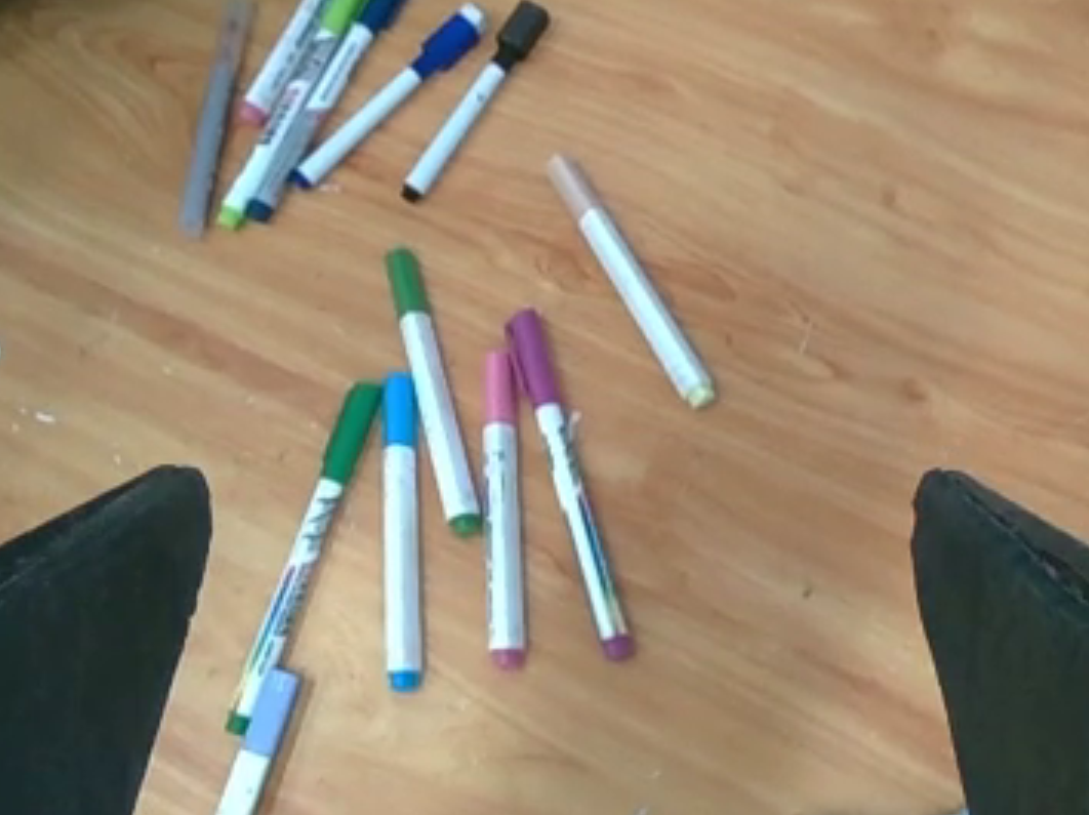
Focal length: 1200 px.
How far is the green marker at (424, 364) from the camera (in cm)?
50.4
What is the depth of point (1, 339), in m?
0.51
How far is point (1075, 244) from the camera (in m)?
0.48
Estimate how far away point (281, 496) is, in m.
0.48
